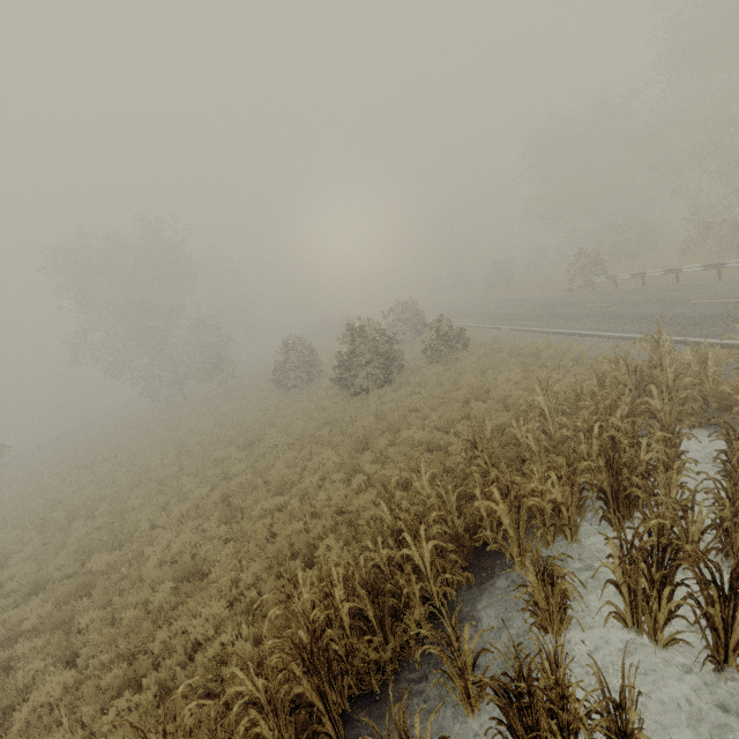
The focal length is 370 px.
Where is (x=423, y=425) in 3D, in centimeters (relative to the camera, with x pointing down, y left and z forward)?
(193, -186, 1277)

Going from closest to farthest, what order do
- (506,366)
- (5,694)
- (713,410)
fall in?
(5,694) < (713,410) < (506,366)

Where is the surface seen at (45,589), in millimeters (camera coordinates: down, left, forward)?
(6330, 9320, 10633)

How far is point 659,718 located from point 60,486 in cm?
2707

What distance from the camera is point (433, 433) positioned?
11219 mm

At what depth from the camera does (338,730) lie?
456 cm

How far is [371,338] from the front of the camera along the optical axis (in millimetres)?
18312

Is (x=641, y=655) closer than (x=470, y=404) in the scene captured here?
Yes

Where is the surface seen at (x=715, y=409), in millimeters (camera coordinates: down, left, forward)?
(904, -7846, 8383)

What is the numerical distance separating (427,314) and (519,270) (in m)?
26.2

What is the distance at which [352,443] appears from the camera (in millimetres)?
12289

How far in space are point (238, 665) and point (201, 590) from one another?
253 centimetres

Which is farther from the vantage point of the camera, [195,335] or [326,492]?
[195,335]

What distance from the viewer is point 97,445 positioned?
29094mm

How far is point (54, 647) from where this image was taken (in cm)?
739

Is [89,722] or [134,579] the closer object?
[89,722]

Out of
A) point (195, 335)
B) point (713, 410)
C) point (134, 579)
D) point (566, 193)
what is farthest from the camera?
point (566, 193)

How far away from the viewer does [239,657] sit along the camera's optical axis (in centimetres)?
454

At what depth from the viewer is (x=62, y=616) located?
8391 millimetres

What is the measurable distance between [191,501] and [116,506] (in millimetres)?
3765
